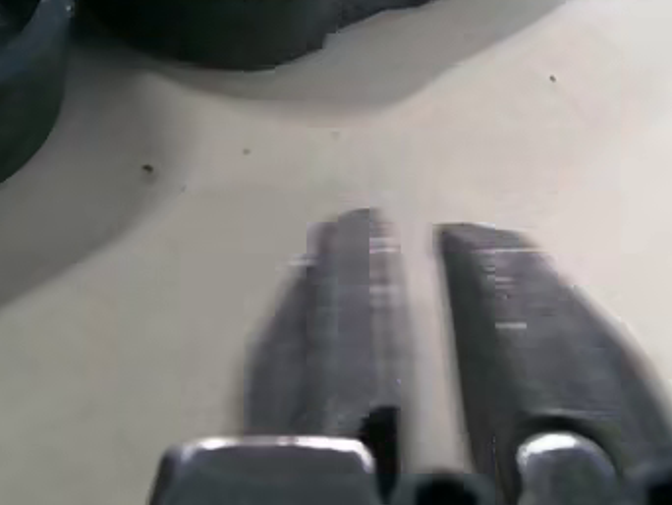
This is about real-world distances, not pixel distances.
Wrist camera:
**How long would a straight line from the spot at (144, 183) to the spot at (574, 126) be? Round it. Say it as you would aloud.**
Ten centimetres

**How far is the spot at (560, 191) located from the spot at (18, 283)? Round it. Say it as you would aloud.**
Ten centimetres

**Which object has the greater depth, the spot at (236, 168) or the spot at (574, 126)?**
The spot at (574, 126)

